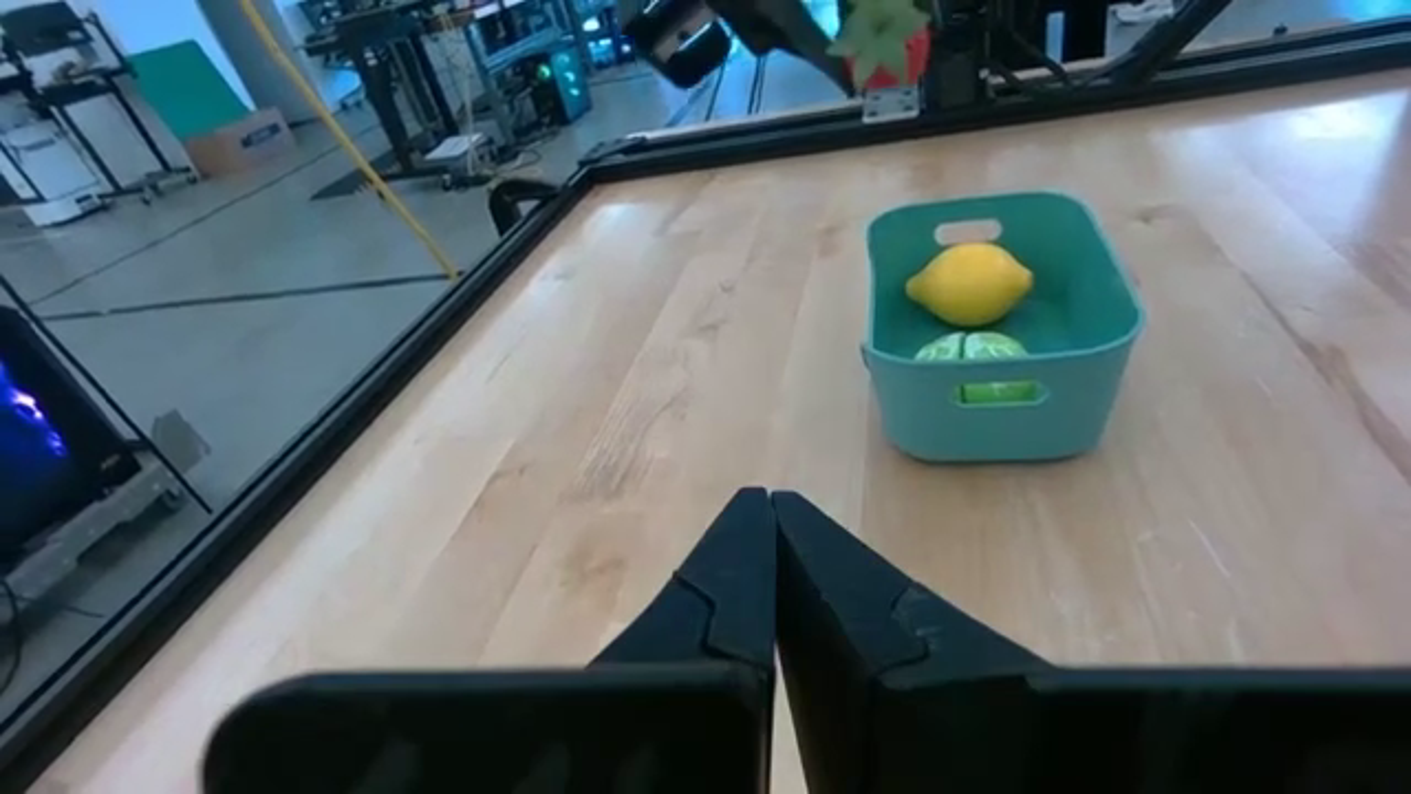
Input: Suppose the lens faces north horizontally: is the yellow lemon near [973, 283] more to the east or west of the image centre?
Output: East.
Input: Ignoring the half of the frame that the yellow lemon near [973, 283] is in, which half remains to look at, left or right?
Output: Left.
